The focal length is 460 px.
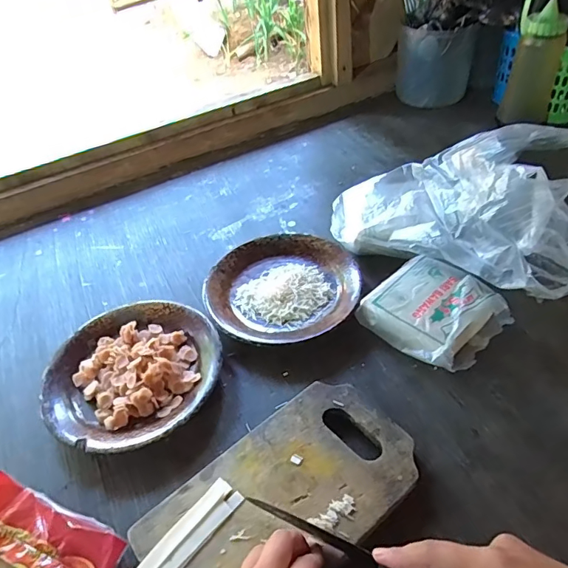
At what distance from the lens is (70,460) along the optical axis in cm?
44.9

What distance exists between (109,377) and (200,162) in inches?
19.45

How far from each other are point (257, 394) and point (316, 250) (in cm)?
21.6

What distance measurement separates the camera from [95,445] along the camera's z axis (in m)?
0.431

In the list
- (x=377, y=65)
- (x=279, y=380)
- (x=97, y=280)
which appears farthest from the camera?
(x=377, y=65)

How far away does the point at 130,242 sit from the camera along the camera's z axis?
688 mm

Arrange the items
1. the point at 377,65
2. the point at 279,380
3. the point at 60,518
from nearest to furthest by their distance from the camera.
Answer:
the point at 60,518
the point at 279,380
the point at 377,65

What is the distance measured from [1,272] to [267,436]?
0.482 metres

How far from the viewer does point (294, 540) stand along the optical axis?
329 mm

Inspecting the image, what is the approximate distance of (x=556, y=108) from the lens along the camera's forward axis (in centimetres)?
80.5

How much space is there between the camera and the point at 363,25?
0.924 meters

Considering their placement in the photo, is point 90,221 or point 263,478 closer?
point 263,478

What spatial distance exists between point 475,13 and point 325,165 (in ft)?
1.255

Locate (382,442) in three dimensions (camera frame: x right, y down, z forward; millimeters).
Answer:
(89, 144, 419)

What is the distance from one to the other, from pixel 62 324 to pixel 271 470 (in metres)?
0.338

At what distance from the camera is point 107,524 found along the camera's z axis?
39.9 cm

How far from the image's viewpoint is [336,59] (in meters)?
0.873

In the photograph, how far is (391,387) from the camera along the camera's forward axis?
0.474 meters

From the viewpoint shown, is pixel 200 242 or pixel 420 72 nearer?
pixel 200 242

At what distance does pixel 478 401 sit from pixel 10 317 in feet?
1.855

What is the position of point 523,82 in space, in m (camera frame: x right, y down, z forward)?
(0.394, -0.332, 0.769)

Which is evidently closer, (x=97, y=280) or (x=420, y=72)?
(x=97, y=280)

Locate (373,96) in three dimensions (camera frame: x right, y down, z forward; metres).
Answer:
(0.180, -0.377, 0.939)
